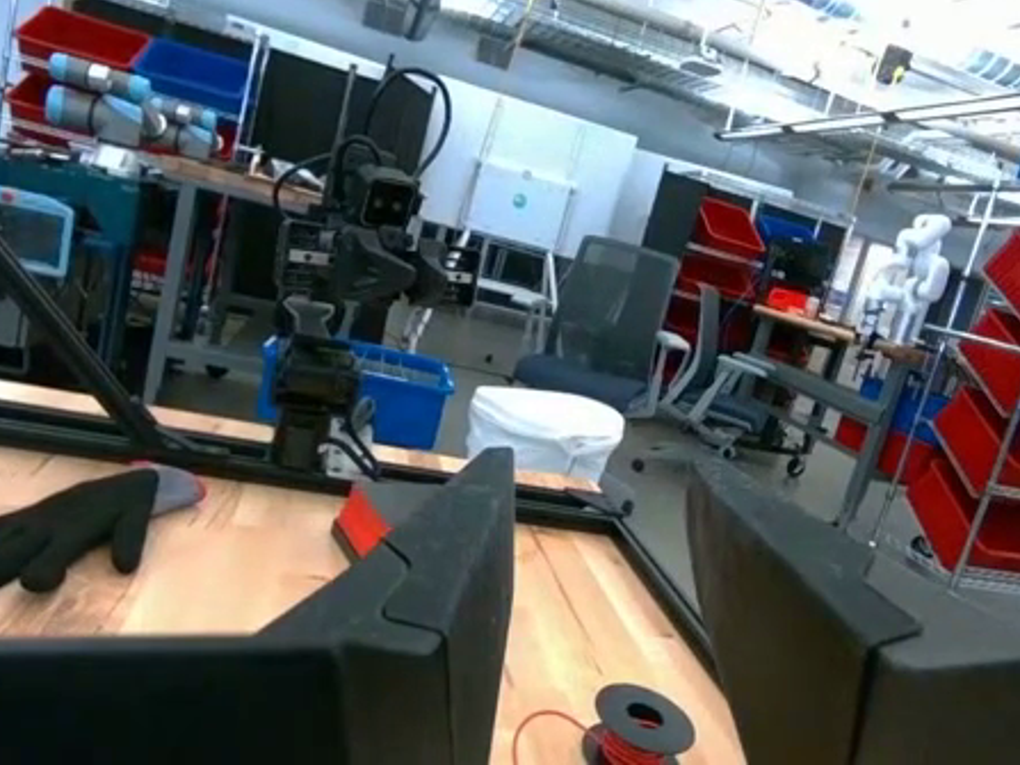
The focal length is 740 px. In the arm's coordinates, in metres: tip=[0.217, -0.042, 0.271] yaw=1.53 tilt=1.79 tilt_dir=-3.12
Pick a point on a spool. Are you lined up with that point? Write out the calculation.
Spool: pixel (640, 718)
Where the gripper would land, going straight down: below the picture
Offset right in the picture ≈ 0.120 m
Offset up in the picture ≈ 0.347 m
Picture right, in the arm's axes = (cos(yaw), sin(yaw)) = (cos(1.53), sin(1.53)) = (0.041, 0.999)
Picture up, in the arm's axes = (-sin(yaw), cos(yaw)) = (-0.999, 0.041)
Move = offset right · picture right + offset up · picture up = 0.120 · (0.041, 0.999) + 0.347 · (-0.999, 0.041) = (-0.342, 0.134) m
Goal = tip + move = (0.217, -0.042) + (-0.342, 0.134) = (-0.125, 0.092) m
Distance to move = √((-0.342)² + 0.134²) = 0.367 m
Lined up (within 0.02 m)? 0.367 ≥ 0.02, so no
